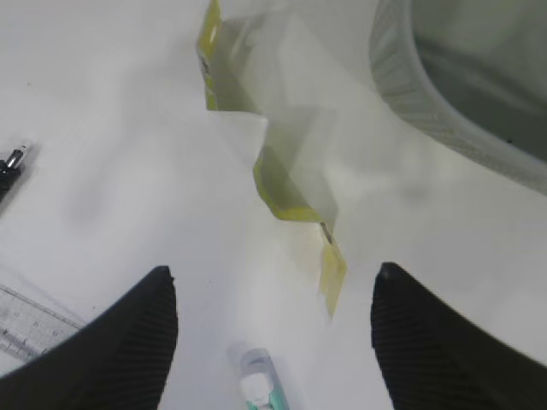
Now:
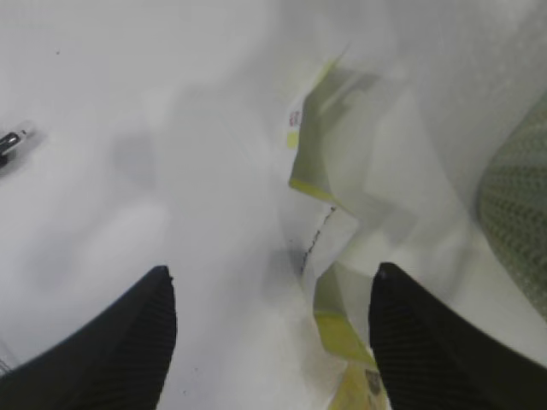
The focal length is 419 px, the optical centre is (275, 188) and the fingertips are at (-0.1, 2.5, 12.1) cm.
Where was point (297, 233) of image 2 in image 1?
[246, 152]
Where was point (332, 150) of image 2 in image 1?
[250, 83]
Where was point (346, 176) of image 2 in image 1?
[271, 99]
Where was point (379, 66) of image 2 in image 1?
[262, 6]
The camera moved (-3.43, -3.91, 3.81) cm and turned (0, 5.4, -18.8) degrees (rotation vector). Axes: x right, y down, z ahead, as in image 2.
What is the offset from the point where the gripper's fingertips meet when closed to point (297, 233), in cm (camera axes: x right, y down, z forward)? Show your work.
In image 1: (246, 152)
Lens distortion: small
Corrected for the turn = (246, 152) rotated by (0, -5.4, 18.8) degrees = (220, 138)
Shift in y = 138 − 233 = -95 px
Pixels from centre = 138 − 188 = -50 px
Depth = (focal length × move down − pixels from centre × move ahead) / shift = (419 × (-3.91) − (-50) × 3.81) / (-95) = (-1638.29 − (-190.5)) / (-95) = -1447.79 / (-95) = 15.2 cm
Right of the camera = (x − centre x) × depth / focal length = (297 − 275) × 15.2 / 419 = 0.8 cm
Down from the camera = (y − centre y) × depth / focal length = (233 − 188) × 15.2 / 419 = 1.6 cm
Offset = (right, down, depth) − fingertips = (0.8, 1.6, 15.2) − (-0.1, 2.5, 12.1) = (0.9, -0.9, 3.1) cm
Is that point where the fingertips would close? no
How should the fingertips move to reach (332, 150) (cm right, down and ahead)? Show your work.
In image 1: (250, 83)
Lens distortion: small
Corrected for the turn = (250, 83) rotated by (0, -5.4, 18.8) degrees = (246, 73)
Shift in x = 246 − 332 = -86 px
Pixels from centre = 246 − 275 = -29 px
Depth = (focal length × move right − pixels from centre × move ahead) / shift = (419 × (-3.43) − (-29) × 3.81) / (-86) = (-1437.17 − (-110.49)) / (-86) = -1326.68 / (-86) = 15.4 cm
Right of the camera = (x − centre x) × depth / focal length = (332 − 275) × 15.4 / 419 = 2.1 cm
Down from the camera = (y − centre y) × depth / focal length = (150 − 188) × 15.4 / 419 = -1.4 cm
Offset = (right, down, depth) − fingertips = (2.1, -1.4, 15.4) − (-0.1, 2.5, 12.1) = (2.2, -3.9, 3.3) cm
Is that point where the fingertips would close? no
